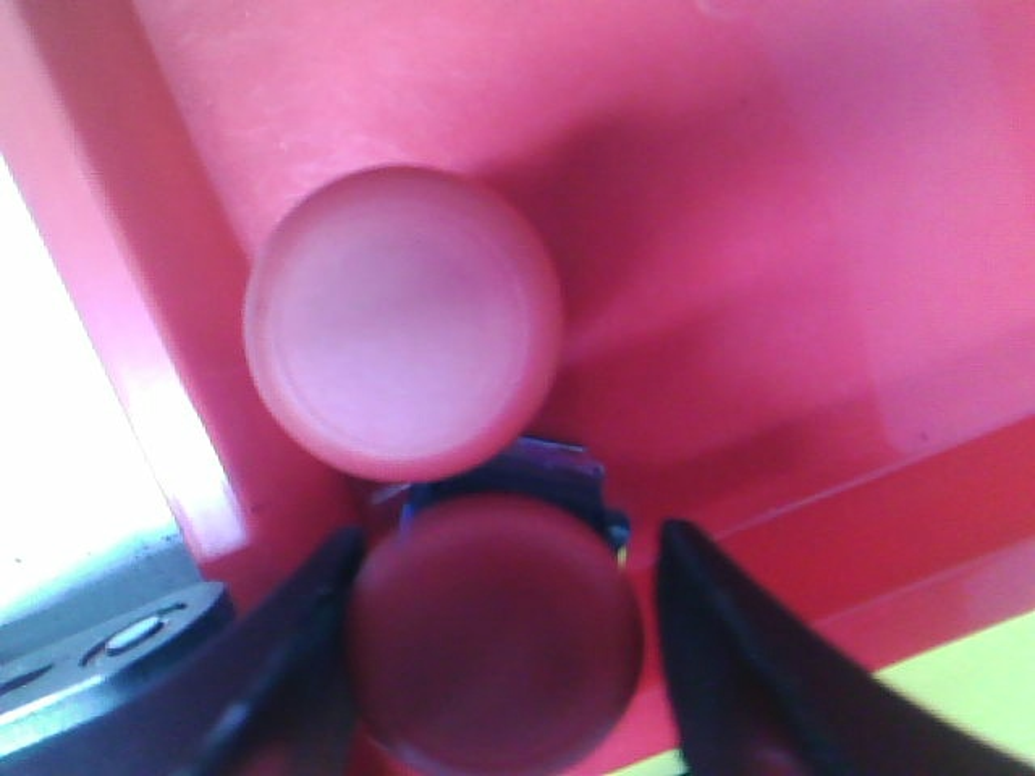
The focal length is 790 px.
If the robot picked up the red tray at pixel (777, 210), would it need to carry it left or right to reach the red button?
left

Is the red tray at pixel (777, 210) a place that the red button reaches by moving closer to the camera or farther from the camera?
farther

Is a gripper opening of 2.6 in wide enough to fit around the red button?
Yep

